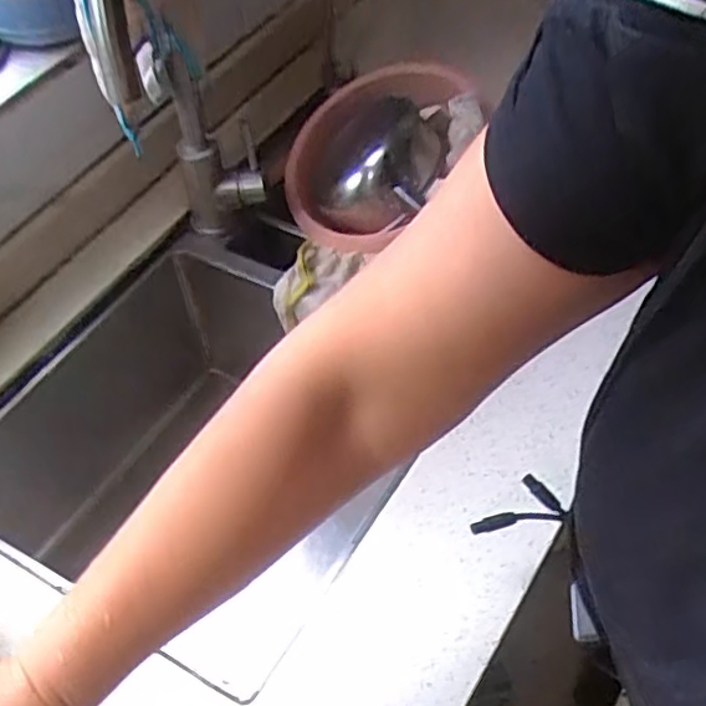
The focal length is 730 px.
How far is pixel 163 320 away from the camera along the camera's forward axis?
85.8 cm

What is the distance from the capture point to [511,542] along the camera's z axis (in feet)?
1.816

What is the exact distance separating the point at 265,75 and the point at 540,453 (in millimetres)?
681

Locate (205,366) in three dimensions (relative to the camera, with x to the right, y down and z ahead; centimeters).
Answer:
(-18.7, 2.4, 93.6)

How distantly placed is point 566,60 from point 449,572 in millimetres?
390

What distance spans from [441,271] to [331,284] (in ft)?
1.645

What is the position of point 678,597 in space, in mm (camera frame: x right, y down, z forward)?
(119, 90, 258)

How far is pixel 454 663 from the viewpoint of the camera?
0.491 meters

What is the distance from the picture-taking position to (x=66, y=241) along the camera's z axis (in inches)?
32.59

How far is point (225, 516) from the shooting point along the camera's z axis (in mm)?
333

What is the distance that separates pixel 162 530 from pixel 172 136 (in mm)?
609

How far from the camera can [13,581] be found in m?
0.559

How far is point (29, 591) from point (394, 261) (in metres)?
0.432

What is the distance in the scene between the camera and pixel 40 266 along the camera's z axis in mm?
796

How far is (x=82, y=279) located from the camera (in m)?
0.857

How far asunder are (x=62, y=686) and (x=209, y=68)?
0.801m

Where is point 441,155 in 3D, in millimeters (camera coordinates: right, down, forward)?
(89, -189, 805)

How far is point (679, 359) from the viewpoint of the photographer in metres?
0.248
